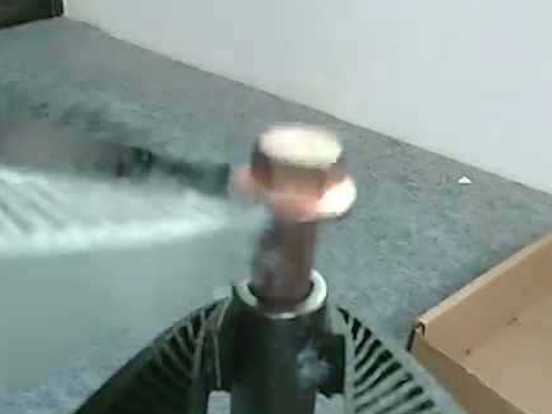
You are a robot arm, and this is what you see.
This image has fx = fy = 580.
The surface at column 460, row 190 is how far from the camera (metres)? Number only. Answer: 0.443
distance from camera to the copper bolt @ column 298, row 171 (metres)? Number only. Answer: 0.089
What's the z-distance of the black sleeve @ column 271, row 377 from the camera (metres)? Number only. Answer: 0.111
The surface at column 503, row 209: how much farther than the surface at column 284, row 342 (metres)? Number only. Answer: 0.316
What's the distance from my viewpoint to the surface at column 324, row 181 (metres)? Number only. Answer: 0.090
